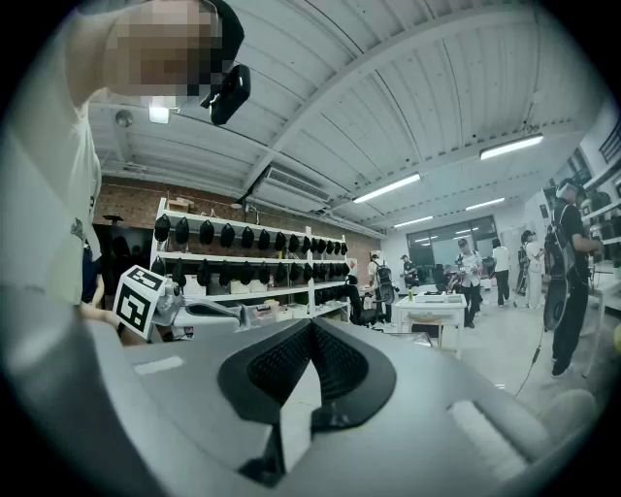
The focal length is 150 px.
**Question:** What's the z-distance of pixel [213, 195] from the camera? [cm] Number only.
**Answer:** 198.0

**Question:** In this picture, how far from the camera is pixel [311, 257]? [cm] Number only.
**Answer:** 228.4

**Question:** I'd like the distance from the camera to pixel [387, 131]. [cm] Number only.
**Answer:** 142.9

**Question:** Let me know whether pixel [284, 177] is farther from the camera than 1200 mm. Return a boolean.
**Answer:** True

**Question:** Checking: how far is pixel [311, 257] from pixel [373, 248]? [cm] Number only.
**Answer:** 382.2

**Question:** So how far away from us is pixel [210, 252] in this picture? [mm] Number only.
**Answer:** 1831

